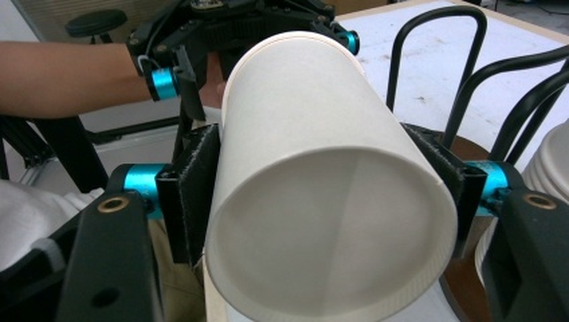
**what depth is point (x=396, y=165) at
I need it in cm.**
~6.8 cm

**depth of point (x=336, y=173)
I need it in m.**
~0.068 m

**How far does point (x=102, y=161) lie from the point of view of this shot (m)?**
~1.249 m

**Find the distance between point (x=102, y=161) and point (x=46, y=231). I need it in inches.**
~44.3 in

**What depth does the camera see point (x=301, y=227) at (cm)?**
~7.5 cm

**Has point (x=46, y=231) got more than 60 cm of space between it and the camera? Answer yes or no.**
no

